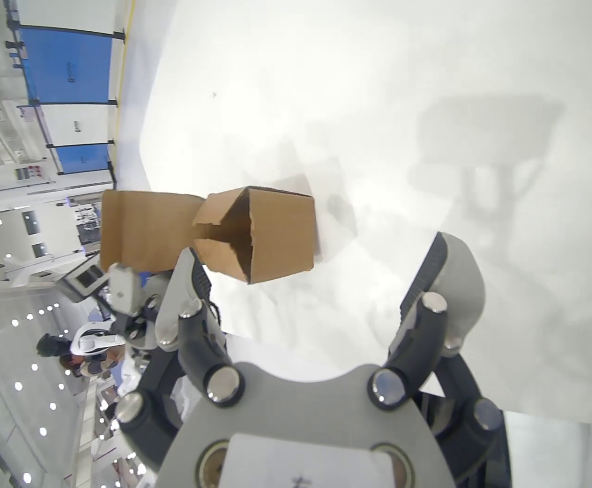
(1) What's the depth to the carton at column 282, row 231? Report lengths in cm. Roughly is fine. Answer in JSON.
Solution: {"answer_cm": 20}
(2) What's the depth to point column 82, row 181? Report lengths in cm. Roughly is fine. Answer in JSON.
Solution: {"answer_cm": 443}
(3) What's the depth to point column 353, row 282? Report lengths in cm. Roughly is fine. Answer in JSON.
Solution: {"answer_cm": 23}
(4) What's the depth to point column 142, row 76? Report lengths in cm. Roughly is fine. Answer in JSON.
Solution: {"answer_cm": 264}
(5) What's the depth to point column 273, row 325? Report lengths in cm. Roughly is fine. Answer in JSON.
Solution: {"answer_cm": 38}
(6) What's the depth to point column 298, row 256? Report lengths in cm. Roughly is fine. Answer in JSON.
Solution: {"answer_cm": 22}
